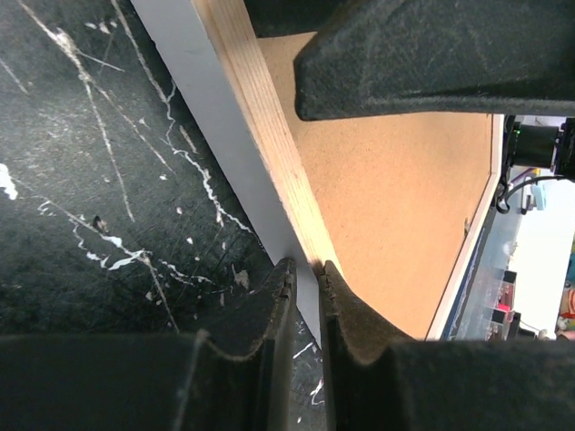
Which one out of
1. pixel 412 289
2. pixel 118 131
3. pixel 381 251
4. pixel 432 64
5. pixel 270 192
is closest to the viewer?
pixel 432 64

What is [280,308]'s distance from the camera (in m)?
0.095

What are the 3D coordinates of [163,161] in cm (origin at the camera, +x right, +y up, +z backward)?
(-3.3, 1.4, -10.8)

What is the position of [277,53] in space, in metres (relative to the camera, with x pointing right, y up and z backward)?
(-0.003, 0.051, -0.125)

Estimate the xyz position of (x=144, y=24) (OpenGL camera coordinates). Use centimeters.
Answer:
(-3.4, 4.6, -9.5)

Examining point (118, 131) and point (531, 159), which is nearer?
point (118, 131)

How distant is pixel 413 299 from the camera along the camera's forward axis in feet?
0.950

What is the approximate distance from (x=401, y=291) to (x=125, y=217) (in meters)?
0.210

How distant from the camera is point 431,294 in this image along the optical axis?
0.324 meters

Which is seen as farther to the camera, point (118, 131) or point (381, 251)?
point (381, 251)

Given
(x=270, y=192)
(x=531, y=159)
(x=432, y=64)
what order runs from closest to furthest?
(x=432, y=64) → (x=270, y=192) → (x=531, y=159)

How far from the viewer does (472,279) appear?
1.789 ft

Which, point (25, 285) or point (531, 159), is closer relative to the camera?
point (25, 285)

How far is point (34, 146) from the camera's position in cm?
8.3

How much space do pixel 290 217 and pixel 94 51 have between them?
0.068 metres

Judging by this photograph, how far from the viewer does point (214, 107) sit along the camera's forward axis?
0.345 feet

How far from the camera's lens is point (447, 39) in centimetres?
6.9

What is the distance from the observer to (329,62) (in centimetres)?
6.6

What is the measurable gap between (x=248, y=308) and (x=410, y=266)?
0.657ft

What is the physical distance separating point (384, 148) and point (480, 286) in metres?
0.512

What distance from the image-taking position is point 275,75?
0.126 metres

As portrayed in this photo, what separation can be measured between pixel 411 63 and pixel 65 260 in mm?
85

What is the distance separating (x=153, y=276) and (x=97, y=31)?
63 mm
